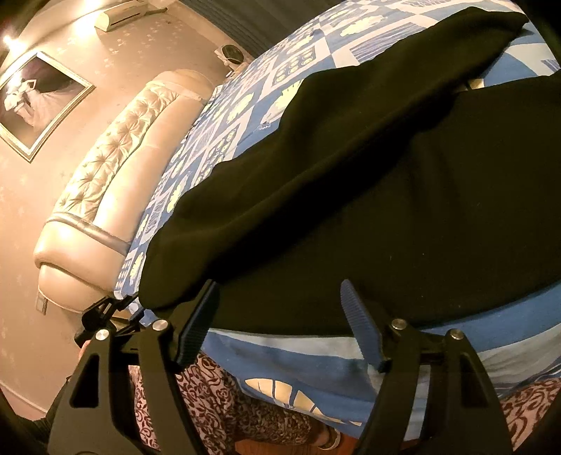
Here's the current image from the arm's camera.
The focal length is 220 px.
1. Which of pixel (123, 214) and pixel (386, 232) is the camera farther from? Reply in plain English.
Comparing pixel (123, 214) with pixel (386, 232), the object at greater depth is pixel (123, 214).
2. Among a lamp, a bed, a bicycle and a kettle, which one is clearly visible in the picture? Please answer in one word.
Bed
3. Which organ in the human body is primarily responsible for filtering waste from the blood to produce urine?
The kidneys filter waste from the blood to produce urine.
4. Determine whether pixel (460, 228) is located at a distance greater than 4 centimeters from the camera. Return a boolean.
True
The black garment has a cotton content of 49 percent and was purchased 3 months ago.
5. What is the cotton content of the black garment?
The cotton content of the black garment is 49 percent.
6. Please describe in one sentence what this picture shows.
A black garment is spread across a bed with patterned blue and white bedding, with a padded cream headboard and a framed picture on the wall behind it and dark gripper fingers in the foreground.
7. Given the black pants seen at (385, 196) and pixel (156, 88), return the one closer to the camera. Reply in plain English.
Of the black pants seen at (385, 196) and pixel (156, 88), nearest the camera position is the black pants seen at (385, 196).
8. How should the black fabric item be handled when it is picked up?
Grasp an edge and lift gently.
